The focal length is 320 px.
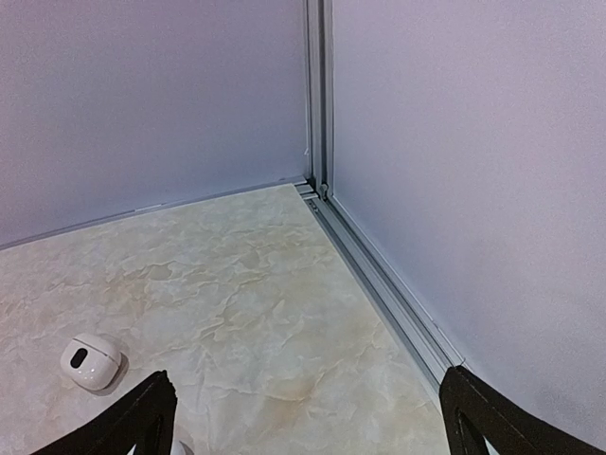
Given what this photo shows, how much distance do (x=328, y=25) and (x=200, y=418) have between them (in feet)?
1.46

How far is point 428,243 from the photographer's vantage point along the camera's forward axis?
274mm

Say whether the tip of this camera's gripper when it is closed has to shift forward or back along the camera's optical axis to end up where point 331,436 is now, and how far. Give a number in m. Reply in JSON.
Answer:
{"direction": "forward", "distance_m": 0.083}

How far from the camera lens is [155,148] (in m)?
0.41

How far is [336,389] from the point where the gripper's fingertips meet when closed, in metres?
0.13

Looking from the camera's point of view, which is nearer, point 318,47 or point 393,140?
point 393,140

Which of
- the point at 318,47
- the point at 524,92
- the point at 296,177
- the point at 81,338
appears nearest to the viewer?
the point at 524,92

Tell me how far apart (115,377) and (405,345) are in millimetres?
232

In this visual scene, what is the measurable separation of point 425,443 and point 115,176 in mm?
474

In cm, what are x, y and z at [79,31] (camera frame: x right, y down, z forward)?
(-28.5, -24.5, 28.6)

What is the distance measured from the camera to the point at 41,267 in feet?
1.03

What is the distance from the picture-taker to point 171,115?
1.293 ft

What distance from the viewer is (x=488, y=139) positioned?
186 millimetres

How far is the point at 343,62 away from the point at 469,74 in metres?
0.21

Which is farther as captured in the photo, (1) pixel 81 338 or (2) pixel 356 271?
(2) pixel 356 271

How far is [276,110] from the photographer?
1.447 ft

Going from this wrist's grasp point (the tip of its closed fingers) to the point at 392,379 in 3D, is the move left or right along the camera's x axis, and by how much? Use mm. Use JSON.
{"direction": "right", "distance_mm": 62}

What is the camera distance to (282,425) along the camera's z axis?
0.605ft

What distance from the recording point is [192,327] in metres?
0.25

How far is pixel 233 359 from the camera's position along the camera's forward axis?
22.8 cm

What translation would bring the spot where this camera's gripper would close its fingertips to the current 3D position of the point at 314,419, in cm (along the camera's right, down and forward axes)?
(0.6, 7.5, 9.4)

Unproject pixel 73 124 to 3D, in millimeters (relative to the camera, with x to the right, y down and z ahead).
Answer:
(-314, -138, 346)

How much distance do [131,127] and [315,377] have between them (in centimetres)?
38.2

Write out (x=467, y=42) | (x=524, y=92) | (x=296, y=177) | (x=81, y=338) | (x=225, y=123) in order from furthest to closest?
1. (x=296, y=177)
2. (x=225, y=123)
3. (x=81, y=338)
4. (x=467, y=42)
5. (x=524, y=92)

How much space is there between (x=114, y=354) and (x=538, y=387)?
30.5 centimetres

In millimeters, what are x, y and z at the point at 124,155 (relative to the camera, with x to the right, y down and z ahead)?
(-252, -99, 398)

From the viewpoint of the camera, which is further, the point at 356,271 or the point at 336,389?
the point at 356,271
